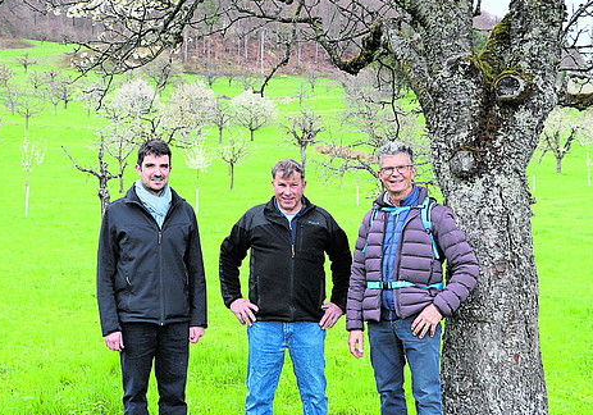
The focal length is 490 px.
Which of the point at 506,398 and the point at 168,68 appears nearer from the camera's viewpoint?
the point at 506,398

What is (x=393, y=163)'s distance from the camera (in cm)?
345

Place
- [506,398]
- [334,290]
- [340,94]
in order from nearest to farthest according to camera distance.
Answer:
1. [506,398]
2. [334,290]
3. [340,94]

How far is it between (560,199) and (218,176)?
26653mm

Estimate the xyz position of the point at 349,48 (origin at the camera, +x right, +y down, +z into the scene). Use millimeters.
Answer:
(650, -1993, 6121)

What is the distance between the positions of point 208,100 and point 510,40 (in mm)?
51746

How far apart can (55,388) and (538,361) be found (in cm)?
457

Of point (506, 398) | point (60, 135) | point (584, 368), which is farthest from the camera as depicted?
point (60, 135)

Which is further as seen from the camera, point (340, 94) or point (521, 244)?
point (340, 94)

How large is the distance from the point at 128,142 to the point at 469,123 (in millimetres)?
20316

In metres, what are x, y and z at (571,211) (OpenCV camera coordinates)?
(17.69, 0.29, 32.17)

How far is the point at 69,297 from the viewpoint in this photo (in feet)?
35.8

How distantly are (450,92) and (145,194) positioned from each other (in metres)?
2.38

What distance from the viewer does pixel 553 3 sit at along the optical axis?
3465mm

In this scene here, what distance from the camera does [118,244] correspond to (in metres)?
3.63

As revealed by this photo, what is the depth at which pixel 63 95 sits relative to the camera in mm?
61234

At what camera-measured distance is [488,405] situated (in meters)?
3.45

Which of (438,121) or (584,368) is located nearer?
(438,121)

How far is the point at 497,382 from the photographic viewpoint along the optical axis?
3.44m

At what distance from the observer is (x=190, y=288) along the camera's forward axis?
380 cm

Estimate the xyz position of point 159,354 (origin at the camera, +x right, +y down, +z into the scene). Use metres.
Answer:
(-1.05, 1.12, 3.67)

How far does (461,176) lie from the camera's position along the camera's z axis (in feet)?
11.7

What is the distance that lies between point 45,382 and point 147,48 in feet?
12.7
